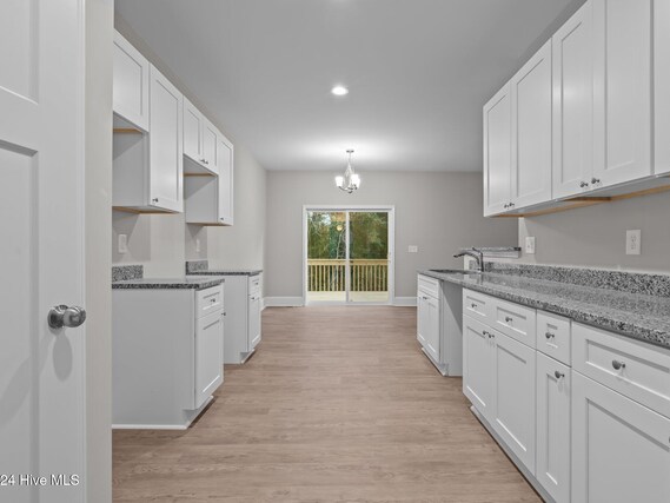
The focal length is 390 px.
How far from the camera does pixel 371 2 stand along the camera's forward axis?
244cm

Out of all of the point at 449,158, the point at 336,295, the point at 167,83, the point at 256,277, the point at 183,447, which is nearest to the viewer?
the point at 183,447

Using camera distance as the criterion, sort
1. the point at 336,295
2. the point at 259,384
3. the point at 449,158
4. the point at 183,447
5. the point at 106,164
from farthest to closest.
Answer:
the point at 336,295, the point at 449,158, the point at 259,384, the point at 183,447, the point at 106,164

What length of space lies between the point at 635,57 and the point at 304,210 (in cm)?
631

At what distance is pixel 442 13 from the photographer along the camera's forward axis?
2541 millimetres

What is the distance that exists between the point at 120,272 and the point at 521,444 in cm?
252

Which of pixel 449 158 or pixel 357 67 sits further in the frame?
pixel 449 158

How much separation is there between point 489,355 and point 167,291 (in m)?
1.89

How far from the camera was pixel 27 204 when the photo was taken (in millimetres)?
934

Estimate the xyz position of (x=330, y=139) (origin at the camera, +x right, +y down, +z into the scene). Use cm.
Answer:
(-6, -155, 542)

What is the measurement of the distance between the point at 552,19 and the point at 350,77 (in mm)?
1614

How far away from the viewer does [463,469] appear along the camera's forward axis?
6.13 feet

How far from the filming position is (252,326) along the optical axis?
3843mm

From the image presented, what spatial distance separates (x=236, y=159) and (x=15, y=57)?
15.1ft

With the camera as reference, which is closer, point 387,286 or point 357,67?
point 357,67

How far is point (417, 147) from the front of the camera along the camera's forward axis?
5.82m

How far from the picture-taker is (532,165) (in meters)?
2.29

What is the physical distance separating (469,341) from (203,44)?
2878 mm

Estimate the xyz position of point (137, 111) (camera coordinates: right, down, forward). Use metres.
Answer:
(-1.10, -0.78, 2.22)

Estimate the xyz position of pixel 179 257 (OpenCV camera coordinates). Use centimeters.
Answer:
(-141, 5, 361)

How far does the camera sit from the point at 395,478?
181 centimetres

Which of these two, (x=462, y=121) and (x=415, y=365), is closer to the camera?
(x=415, y=365)

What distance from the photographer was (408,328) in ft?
17.2
